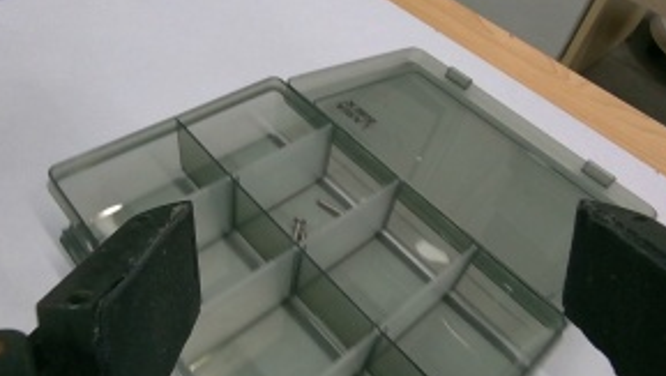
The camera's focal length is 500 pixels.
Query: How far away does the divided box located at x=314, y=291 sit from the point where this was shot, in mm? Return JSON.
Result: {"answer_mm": 217}
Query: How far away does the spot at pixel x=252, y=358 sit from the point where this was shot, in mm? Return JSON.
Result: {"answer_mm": 215}
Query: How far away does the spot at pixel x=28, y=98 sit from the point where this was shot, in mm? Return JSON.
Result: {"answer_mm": 305}
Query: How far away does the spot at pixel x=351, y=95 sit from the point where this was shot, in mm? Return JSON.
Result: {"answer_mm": 322}
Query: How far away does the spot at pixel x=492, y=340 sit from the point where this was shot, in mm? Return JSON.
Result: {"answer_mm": 235}
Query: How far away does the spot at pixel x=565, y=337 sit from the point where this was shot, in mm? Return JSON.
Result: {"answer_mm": 243}
